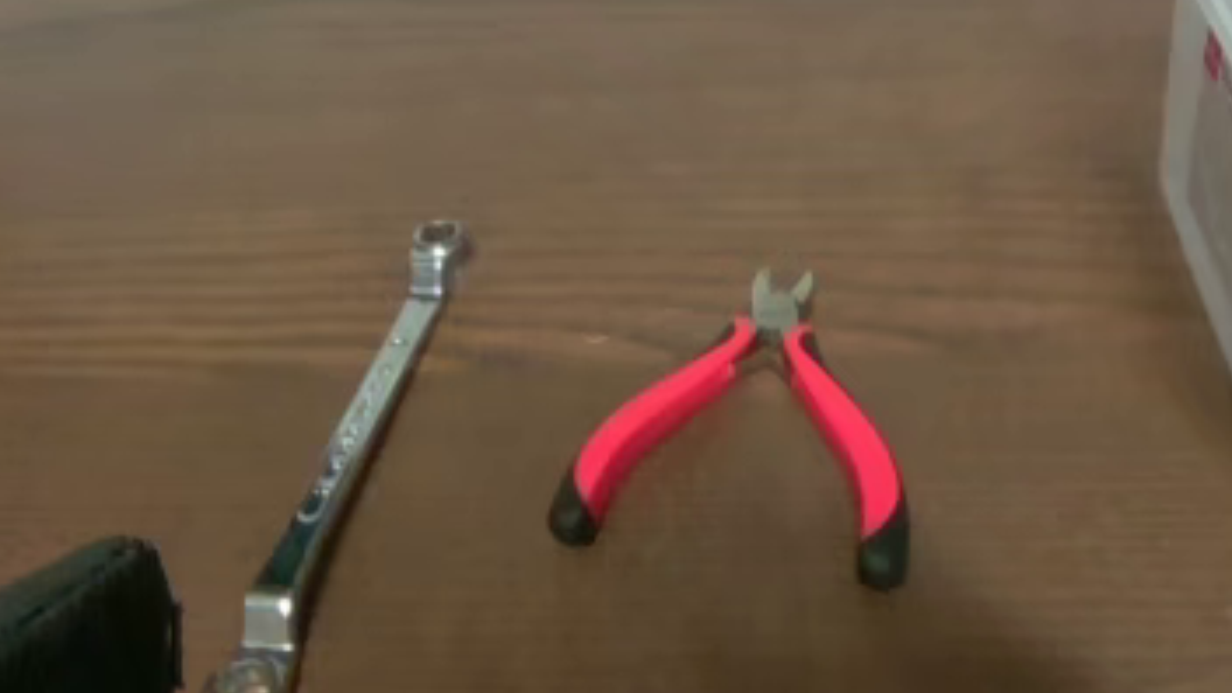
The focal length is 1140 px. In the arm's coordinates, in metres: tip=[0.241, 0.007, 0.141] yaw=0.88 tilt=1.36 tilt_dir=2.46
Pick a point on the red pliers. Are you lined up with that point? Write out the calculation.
Red pliers: at (656, 414)
Spot straight below the gripper: below the picture
Offset right in the picture: about -0.029 m
Offset up in the picture: about 0.148 m
Picture right, in the arm's axes = (cos(yaw), sin(yaw)) = (cos(0.88), sin(0.88)) = (0.637, 0.771)
Picture up, in the arm's axes = (-sin(yaw), cos(yaw)) = (-0.771, 0.637)
Move = offset right * picture right + offset up * picture up = -0.029 * (0.637, 0.771) + 0.148 * (-0.771, 0.637) = (-0.133, 0.072) m
New position = tip + move = (0.241, 0.007) + (-0.133, 0.072) = (0.108, 0.079) m
Distance to move = sqrt((-0.133)^2 + 0.072^2) = 0.151 m
Lined up (within 0.02 m)? 0.151 >= 0.02, so no
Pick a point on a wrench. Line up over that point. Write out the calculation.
Wrench: at (250, 691)
Spot straight below the gripper: below the picture
Offset right in the picture: about -0.119 m
Offset up in the picture: about 0.078 m
Picture right, in the arm's axes = (cos(yaw), sin(yaw)) = (cos(0.88), sin(0.88)) = (0.637, 0.771)
Picture up, in the arm's axes = (-sin(yaw), cos(yaw)) = (-0.771, 0.637)
Move = offset right * picture right + offset up * picture up = -0.119 * (0.637, 0.771) + 0.078 * (-0.771, 0.637) = (-0.136, -0.042) m
New position = tip + move = (0.241, 0.007) + (-0.136, -0.042) = (0.105, -0.035) m
Distance to move = sqrt((-0.136)^2 + (-0.042)^2) = 0.142 m
Lined up before the move (within 0.02 m)? 0.142 >= 0.02, so no
